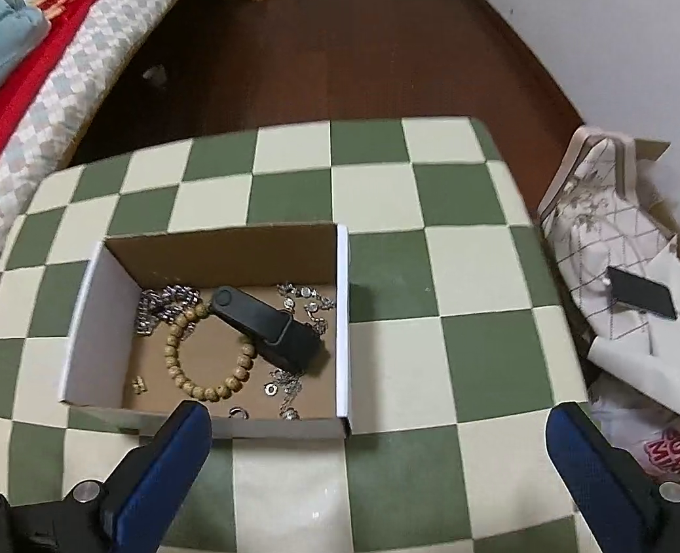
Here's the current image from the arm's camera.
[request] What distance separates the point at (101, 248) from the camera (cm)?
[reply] Approximately 25 cm.
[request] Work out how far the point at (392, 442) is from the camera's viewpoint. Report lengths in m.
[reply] Approximately 0.24 m.
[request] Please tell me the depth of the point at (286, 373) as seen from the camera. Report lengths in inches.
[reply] It's about 11 in away.
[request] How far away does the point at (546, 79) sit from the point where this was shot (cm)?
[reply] I'd say 110 cm.
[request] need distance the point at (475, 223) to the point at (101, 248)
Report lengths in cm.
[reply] I'd say 29 cm.
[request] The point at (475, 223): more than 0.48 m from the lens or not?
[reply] nope
